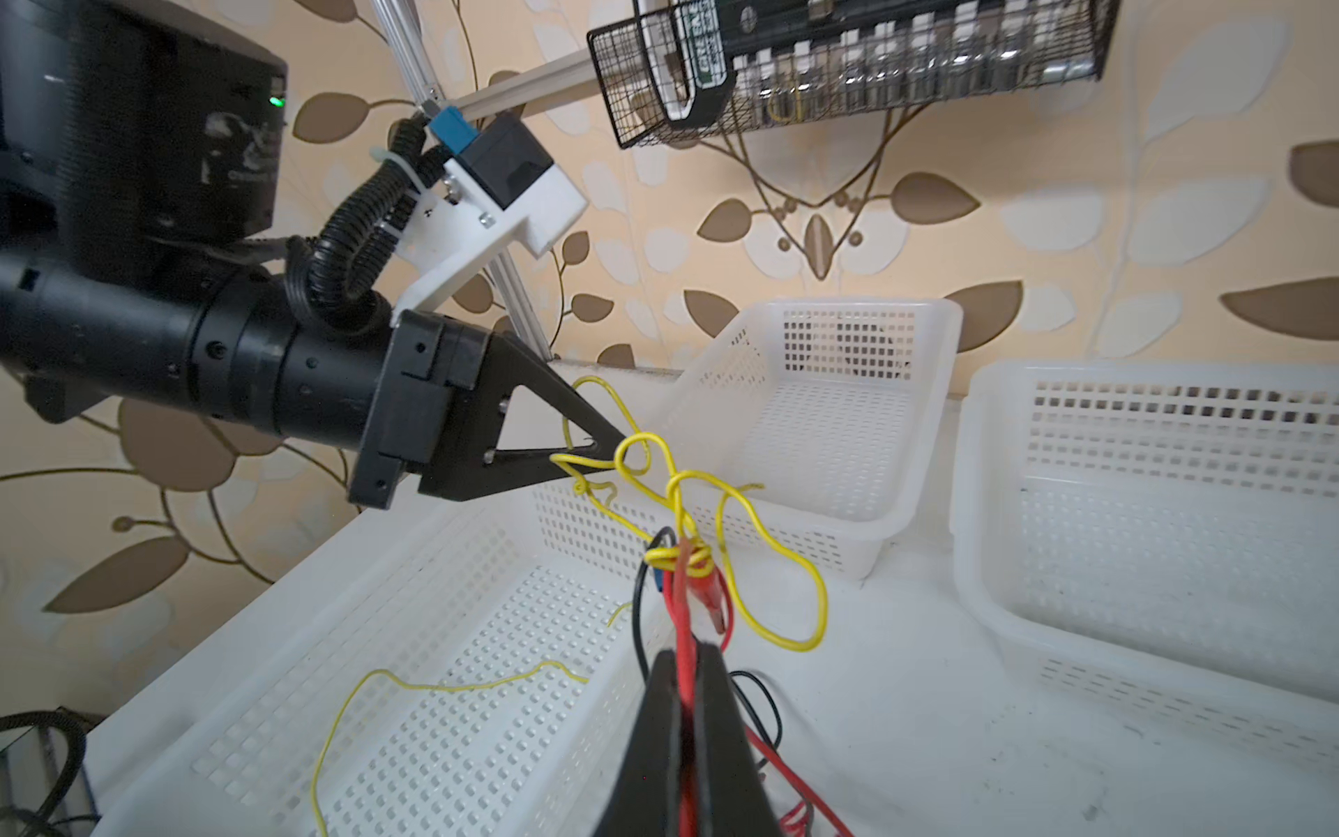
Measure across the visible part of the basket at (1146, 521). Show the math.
Actual span ≈ 24.6 cm
Opposite edges: (1144, 713), (1146, 363)
Span in pixels = √((1146 − 1144)² + (713 − 363)²) = 350 px
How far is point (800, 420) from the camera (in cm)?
58.6
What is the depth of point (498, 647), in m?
0.433
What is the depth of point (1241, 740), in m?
0.251
